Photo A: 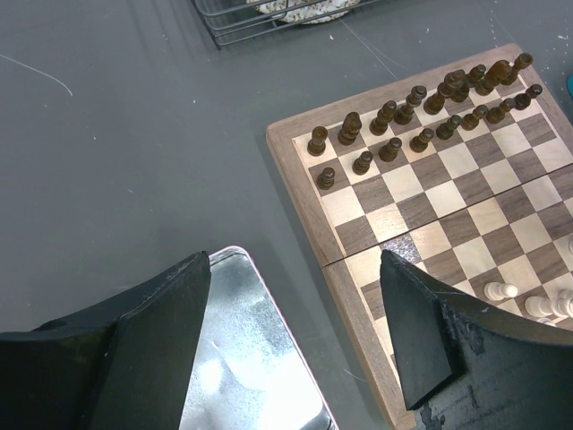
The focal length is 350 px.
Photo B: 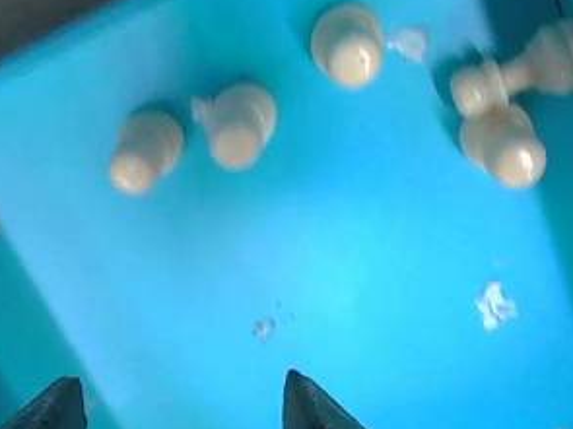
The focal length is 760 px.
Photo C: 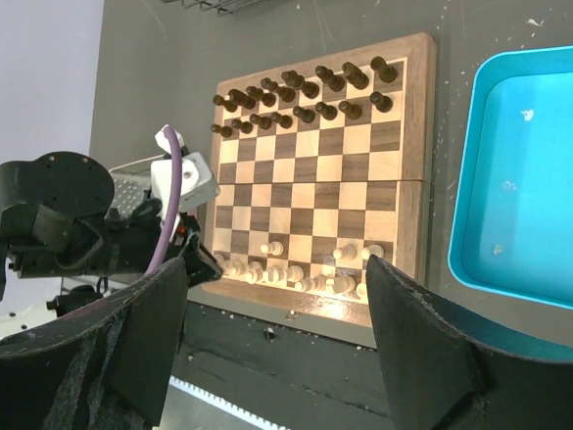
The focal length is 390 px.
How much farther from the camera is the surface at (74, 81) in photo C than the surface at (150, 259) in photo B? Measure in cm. 59.9
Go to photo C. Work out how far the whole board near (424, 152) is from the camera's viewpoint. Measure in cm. 35.4
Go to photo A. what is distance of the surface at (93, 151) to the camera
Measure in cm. 34.2
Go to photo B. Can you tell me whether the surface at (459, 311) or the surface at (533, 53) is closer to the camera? surface at (533, 53)
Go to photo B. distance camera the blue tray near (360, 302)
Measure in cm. 20.5
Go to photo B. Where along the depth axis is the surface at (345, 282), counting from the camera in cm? 20.3
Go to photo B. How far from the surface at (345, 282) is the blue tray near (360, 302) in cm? 0.7
